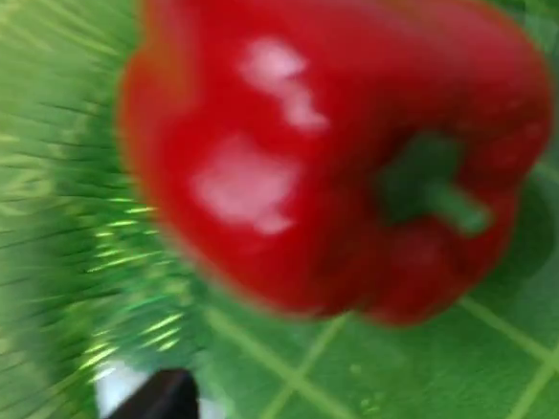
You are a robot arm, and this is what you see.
**Question:** Depth of the spot at pixel 93,329 from the viewer?
**Answer:** 213 mm

**Question:** More than 300 mm between the camera and the spot at pixel 289,342? Reply YES or NO.
**Answer:** NO

**Question:** How far is the spot at pixel 85,408 from me, looking through this camera?
**Answer:** 203 mm

**Question:** Under 300 mm from the camera, the spot at pixel 529,267? Reply YES or NO.
**Answer:** YES

